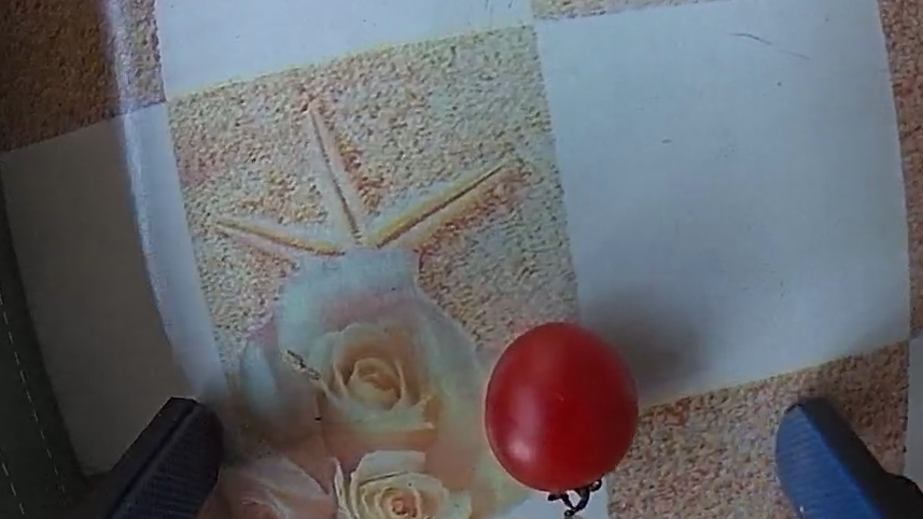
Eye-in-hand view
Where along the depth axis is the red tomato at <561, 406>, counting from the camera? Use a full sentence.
The red tomato at <561, 406> sits 8.7 centimetres from the camera.
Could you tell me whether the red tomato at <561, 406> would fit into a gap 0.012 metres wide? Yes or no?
no
